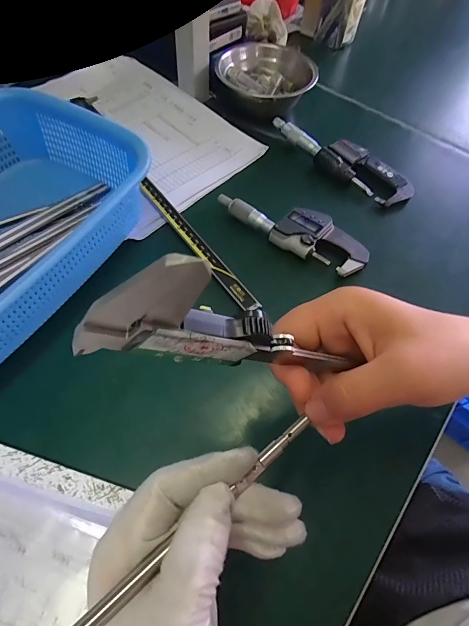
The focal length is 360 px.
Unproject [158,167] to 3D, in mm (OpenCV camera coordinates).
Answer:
(-87, -167, 412)

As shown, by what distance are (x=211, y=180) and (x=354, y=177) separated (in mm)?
163

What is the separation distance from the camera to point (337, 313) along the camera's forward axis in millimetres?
179

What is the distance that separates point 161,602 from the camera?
137 millimetres

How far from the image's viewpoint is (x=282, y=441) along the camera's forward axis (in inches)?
6.98

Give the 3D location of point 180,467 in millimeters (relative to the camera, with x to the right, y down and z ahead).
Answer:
(-25, 71, 165)

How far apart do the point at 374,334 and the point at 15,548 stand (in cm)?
23.9

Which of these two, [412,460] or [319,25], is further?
[319,25]

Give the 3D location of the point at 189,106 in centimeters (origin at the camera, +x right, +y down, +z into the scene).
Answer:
(-5.9, -26.9, 46.8)

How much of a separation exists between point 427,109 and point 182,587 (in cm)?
176.3

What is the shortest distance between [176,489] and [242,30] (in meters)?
0.564

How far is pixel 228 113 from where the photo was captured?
1.534ft

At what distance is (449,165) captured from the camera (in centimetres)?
44.7

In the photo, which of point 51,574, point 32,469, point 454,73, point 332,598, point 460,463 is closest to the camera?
point 51,574

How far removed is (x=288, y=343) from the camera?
0.158 metres

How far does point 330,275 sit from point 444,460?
3.114 ft

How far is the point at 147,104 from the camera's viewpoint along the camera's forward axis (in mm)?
472

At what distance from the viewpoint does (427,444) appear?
27.6cm

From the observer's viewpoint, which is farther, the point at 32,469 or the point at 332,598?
the point at 32,469

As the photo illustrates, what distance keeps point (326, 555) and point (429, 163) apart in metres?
0.455

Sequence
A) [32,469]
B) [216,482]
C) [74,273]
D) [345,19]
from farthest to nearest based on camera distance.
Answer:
1. [345,19]
2. [74,273]
3. [32,469]
4. [216,482]

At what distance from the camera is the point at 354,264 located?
1.138ft
